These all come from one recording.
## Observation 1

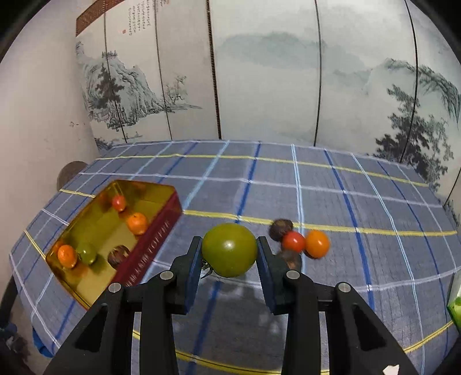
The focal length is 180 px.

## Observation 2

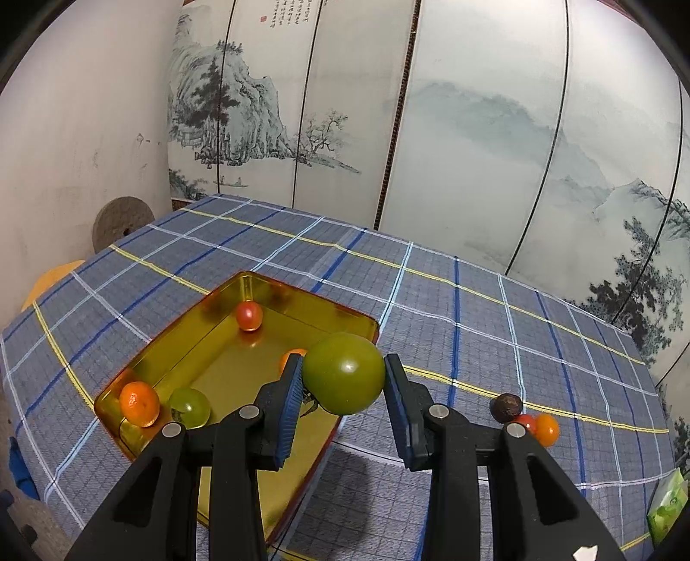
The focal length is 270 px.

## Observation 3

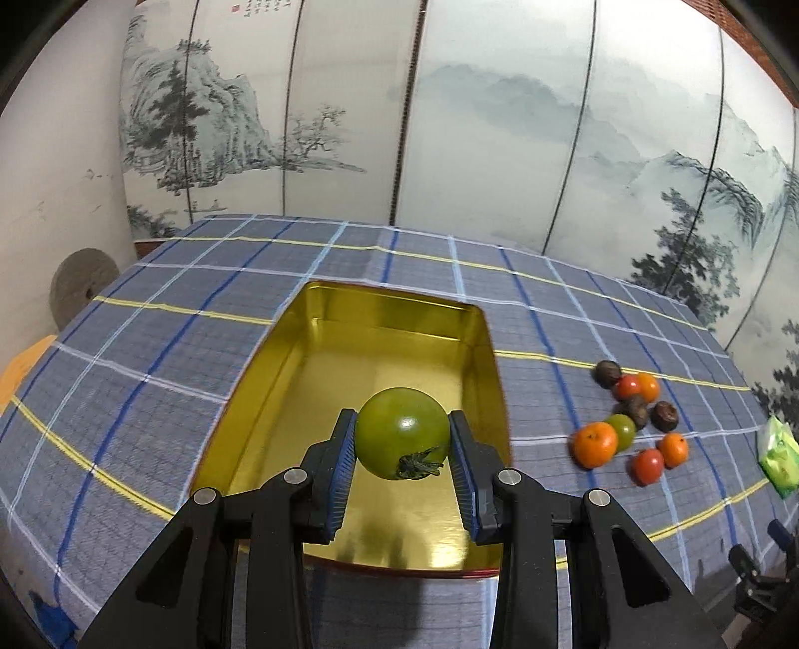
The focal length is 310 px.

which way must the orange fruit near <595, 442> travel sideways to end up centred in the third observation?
left
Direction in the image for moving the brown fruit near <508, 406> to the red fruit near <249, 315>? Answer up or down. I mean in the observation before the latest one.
up
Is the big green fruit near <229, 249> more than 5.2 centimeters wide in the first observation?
no
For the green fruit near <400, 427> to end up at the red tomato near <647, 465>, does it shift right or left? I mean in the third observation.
right
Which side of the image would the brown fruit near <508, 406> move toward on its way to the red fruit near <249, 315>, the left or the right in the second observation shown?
left
